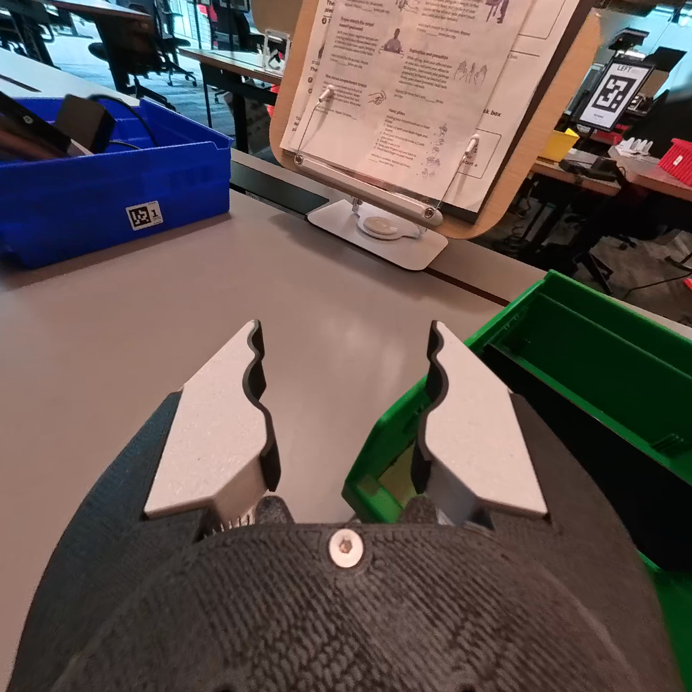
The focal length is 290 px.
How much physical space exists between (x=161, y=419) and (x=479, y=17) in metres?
0.47

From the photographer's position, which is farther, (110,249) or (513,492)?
(110,249)

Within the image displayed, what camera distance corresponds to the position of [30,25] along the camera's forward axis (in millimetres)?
2426

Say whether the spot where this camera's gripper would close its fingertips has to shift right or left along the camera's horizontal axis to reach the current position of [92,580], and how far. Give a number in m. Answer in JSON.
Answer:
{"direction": "left", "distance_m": 0.043}

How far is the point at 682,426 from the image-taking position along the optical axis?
0.896 ft

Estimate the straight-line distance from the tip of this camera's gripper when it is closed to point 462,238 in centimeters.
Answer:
27.6

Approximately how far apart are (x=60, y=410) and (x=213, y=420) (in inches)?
9.21

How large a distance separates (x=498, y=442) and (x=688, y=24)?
7.14 metres

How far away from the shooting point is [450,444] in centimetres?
7.2

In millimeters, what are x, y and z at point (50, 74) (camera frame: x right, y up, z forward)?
(-757, 695, 744)

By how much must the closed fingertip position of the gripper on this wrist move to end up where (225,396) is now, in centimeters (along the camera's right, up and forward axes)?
(-3.6, -2.9, -6.7)

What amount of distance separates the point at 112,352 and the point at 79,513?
26.1cm

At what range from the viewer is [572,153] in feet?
4.89

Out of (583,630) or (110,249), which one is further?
(110,249)

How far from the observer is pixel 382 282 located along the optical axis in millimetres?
416

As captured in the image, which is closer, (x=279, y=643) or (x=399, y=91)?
(x=279, y=643)

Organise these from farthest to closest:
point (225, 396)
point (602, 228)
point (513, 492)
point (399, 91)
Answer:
point (602, 228), point (399, 91), point (225, 396), point (513, 492)

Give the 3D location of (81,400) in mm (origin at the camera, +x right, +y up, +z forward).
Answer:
(-209, -43, 230)

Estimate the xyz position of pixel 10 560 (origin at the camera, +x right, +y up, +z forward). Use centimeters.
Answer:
(-18.8, -12.1, 16.3)

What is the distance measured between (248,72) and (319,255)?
181.7 centimetres

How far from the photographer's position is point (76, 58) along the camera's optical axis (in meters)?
3.79

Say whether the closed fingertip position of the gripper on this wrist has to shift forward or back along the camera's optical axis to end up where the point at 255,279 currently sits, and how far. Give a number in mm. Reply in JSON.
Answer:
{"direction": "forward", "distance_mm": 217}

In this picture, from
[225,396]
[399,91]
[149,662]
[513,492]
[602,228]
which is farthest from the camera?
[602,228]

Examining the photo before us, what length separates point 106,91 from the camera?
2.386 ft

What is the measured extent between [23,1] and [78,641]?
3.97 meters

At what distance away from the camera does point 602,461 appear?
20.8cm

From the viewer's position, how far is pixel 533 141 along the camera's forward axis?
31.4cm
